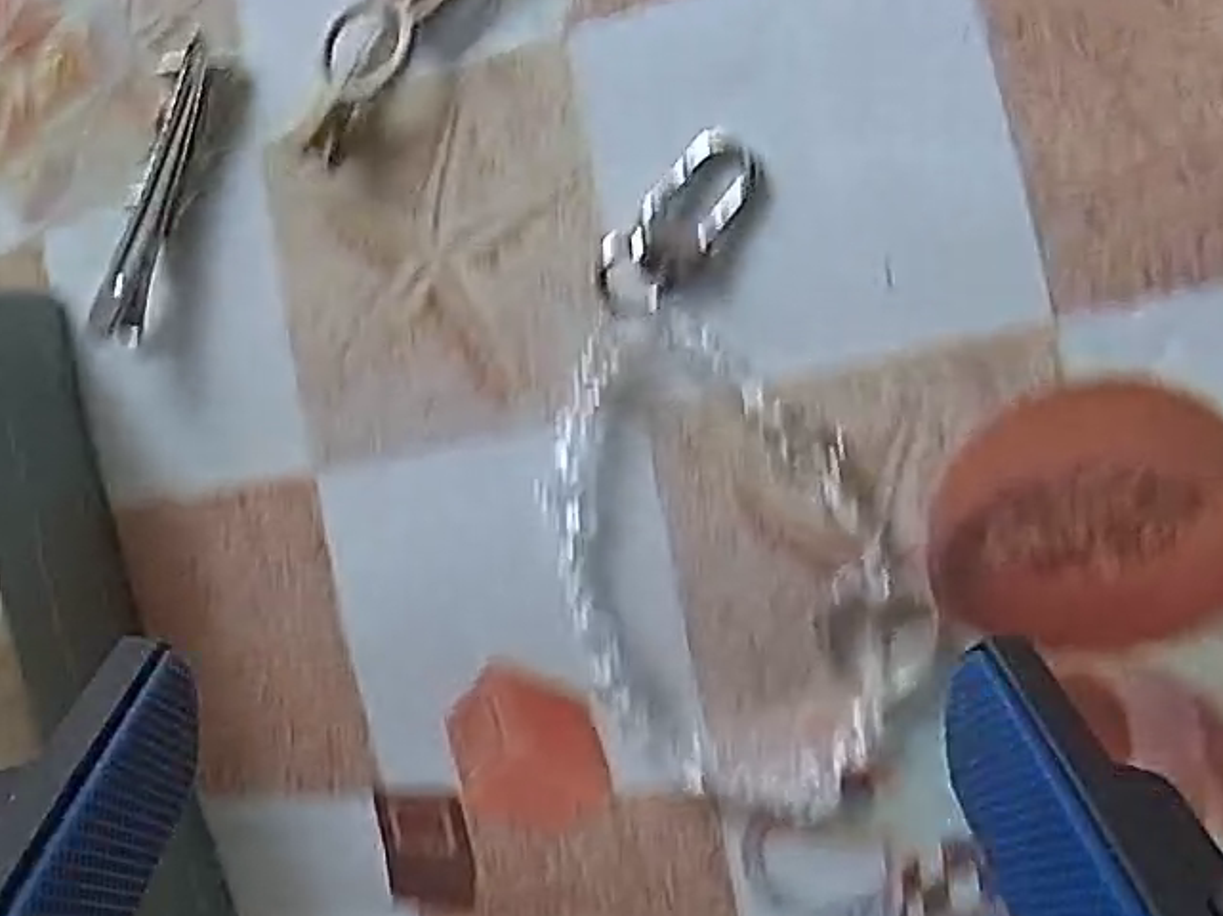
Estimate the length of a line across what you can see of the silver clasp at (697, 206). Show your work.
True span ~ 3.4 cm
Edge pixels: (606, 308), (749, 150)
Span in the image = sqrt((749 - 606)**2 + (308 - 150)**2) = 213 px
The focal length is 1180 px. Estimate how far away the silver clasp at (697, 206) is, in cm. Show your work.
Distance = focal length * true span / span in the image = 1180 * 3.4 / 213 = 18.8 cm
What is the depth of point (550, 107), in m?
0.195
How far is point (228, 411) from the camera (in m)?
0.225
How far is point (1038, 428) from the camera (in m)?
0.164
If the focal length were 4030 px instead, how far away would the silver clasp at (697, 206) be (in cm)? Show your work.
Distance = focal length * true span / span in the image = 4030 * 3.4 / 213 = 64.3 cm
